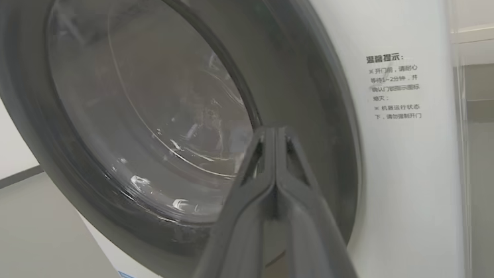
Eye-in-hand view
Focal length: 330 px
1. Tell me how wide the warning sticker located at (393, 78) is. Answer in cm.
3.3 cm.
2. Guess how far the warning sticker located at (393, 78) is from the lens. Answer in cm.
20.8 cm.
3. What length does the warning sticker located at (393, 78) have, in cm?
4.6 cm.
